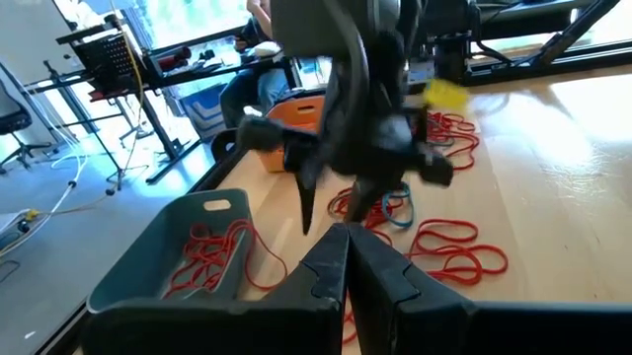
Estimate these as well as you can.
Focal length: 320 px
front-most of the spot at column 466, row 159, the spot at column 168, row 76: The spot at column 466, row 159
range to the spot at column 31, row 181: 3.28 m
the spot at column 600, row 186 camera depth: 0.30 m
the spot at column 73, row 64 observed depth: 2.77 m
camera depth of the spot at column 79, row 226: 2.25 m
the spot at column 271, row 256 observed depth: 0.33 m
